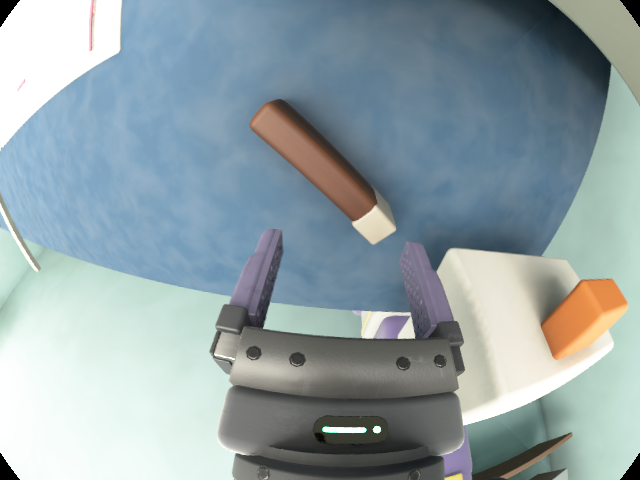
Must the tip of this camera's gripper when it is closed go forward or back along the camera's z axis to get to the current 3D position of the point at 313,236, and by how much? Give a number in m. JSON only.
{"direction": "forward", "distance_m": 0.114}

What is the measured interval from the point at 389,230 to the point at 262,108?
131 millimetres

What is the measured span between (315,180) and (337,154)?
30 millimetres

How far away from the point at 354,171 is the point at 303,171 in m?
0.045

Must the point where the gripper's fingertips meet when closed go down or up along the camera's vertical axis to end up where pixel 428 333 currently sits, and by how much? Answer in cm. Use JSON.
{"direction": "down", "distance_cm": 3.6}

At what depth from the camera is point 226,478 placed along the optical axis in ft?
1.536

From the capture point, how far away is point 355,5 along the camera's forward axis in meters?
0.105

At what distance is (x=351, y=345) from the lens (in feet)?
0.212

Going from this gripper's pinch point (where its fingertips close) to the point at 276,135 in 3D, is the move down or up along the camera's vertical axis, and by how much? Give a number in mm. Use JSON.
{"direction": "up", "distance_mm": 73}

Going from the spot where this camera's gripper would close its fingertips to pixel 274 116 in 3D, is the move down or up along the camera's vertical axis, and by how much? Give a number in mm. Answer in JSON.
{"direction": "up", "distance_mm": 83}

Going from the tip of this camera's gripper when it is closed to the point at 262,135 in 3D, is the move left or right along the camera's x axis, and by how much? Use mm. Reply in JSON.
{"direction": "left", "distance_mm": 52}

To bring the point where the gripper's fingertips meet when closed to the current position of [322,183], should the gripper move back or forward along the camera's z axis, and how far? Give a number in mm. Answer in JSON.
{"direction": "forward", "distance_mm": 31}

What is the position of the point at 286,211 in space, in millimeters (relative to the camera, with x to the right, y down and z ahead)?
(-33, -28, 226)

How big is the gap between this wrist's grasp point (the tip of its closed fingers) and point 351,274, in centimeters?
15.4

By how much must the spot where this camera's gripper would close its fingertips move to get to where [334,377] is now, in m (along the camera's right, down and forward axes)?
(-0.009, 0.034, -0.073)

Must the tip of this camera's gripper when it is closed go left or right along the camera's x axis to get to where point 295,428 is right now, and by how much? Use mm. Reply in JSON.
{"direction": "left", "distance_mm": 20}

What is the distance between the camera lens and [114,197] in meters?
0.225

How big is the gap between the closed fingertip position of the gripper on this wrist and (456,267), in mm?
84

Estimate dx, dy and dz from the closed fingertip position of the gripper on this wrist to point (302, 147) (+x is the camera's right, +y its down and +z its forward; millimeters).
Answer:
(-25, -65, 15)

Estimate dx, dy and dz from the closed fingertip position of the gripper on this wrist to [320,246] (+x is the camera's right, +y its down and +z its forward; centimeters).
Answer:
(-1.3, 0.3, 12.2)
